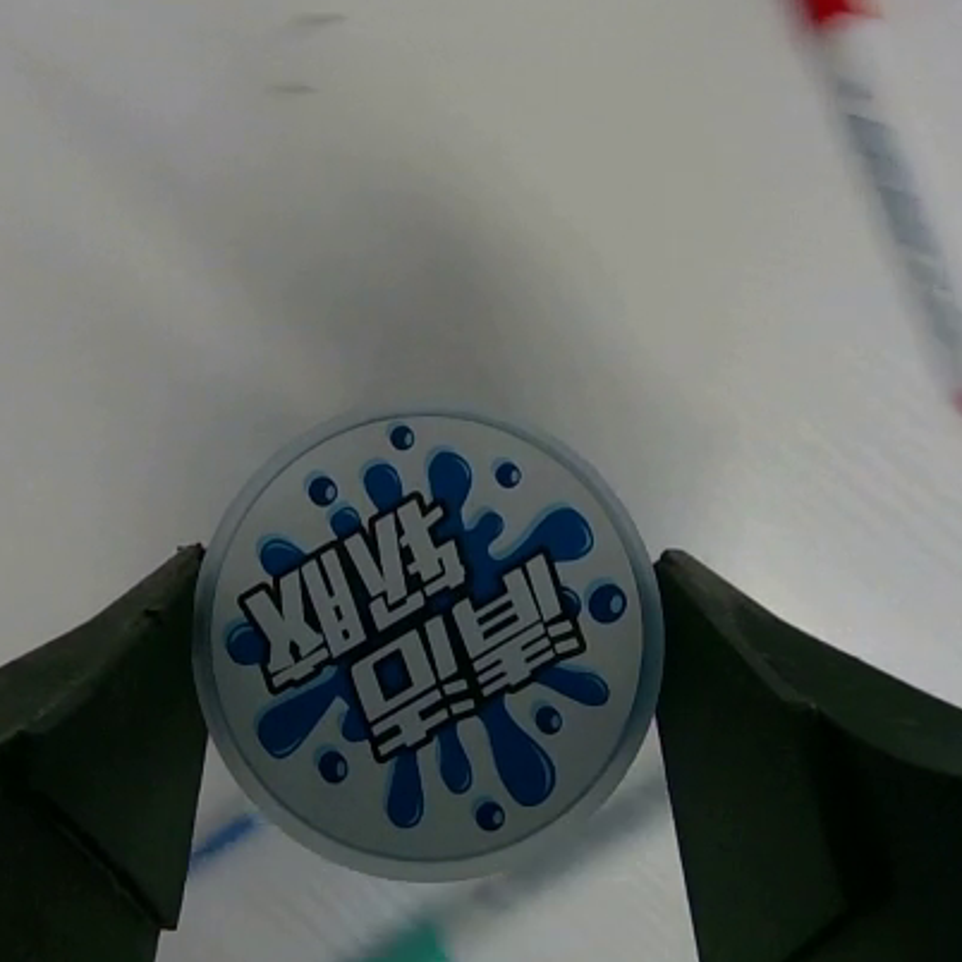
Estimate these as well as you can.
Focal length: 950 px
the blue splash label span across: 59 mm.
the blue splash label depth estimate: 120 mm.
